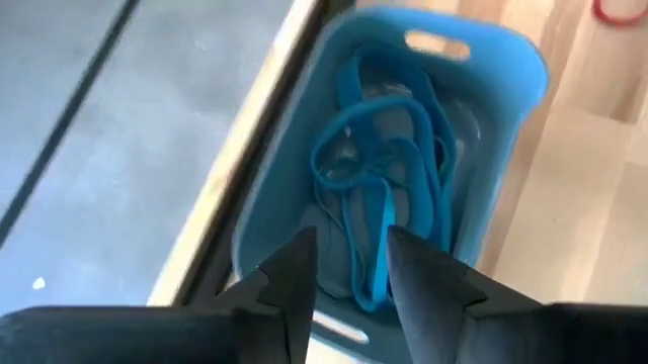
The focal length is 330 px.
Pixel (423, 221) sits 175 millimetres from the camera.
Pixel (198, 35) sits 1333 millimetres from the camera.
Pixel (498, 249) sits 180 millimetres from the camera.
